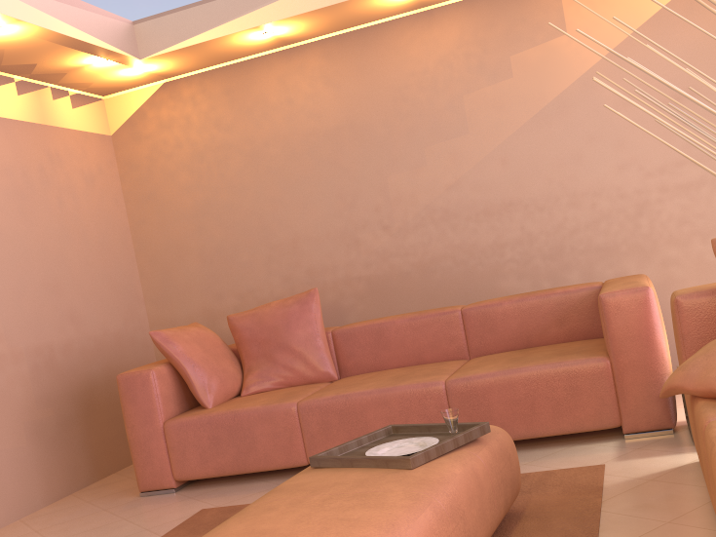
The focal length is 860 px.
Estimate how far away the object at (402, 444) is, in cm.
276.7
